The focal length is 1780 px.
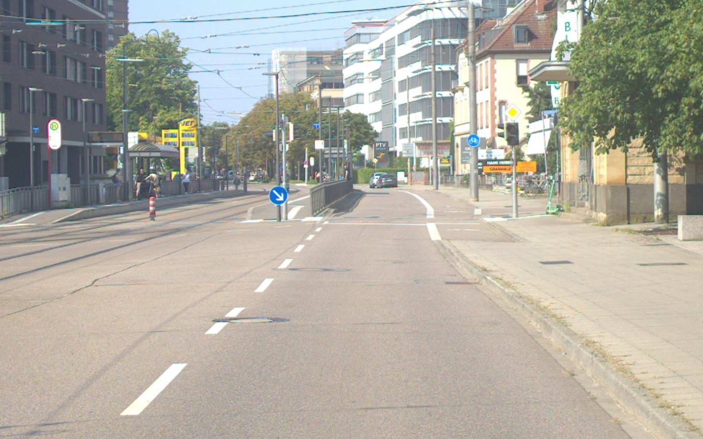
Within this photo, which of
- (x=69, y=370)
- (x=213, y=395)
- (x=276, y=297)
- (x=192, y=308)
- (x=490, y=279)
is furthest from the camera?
(x=490, y=279)

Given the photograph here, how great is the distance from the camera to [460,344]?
51.9 ft

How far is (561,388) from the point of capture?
12652 millimetres

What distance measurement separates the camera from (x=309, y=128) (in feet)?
189

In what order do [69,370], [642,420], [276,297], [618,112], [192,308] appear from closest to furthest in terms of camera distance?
[642,420], [69,370], [192,308], [276,297], [618,112]

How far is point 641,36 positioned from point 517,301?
1827 cm

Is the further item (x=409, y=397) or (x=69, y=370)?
(x=69, y=370)

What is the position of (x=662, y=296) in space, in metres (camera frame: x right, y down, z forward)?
(3.43, 0.85, 19.60)

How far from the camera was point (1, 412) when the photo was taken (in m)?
11.4

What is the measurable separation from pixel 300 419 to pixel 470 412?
1.12 metres

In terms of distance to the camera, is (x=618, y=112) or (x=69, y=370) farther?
(x=618, y=112)

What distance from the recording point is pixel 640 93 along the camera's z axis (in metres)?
41.0

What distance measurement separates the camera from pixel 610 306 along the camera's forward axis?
61.0 ft

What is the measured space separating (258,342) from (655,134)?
1226 inches

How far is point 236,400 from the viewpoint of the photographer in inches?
463

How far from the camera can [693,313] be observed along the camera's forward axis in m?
17.1

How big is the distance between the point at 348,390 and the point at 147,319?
6495 mm

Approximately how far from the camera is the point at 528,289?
2184cm

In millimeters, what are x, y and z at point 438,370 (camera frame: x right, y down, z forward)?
(668, 1155, 13712)

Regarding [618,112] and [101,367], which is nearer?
[101,367]

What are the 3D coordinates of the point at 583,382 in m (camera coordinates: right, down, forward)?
(1.70, 1.19, 13.00)

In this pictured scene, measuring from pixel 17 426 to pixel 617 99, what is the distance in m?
29.1

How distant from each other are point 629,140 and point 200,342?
25.7 m
